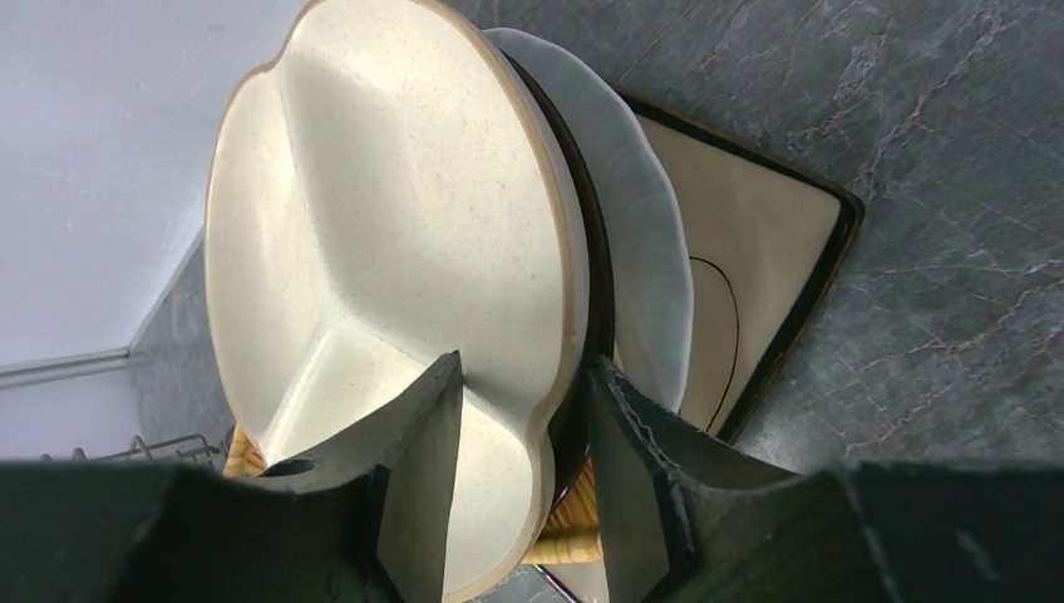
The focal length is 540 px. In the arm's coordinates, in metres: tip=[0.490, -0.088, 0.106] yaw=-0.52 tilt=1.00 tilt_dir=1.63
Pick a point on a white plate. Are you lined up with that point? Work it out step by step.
White plate: pixel (640, 207)
Spot straight below the gripper: (523, 364)
Gap right in the image ~ 0.014 m
Gap up in the image ~ 0.044 m
Image right, in the arm's axes = (cos(yaw), sin(yaw)) = (cos(-0.52), sin(-0.52)) = (0.868, -0.497)
Image up, in the arm's axes = (-sin(yaw), cos(yaw)) = (0.497, 0.868)
Move = gap right * image right + gap up * image up = 0.014 * (0.868, -0.497) + 0.044 * (0.497, 0.868) = (0.034, 0.031) m
Target = tip + move = (0.490, -0.088) + (0.034, 0.031) = (0.524, -0.057) m
Distance to move = sqrt(0.034**2 + 0.031**2) = 0.046 m
Lined up (within 0.02 m)? 0.046 >= 0.02, so no
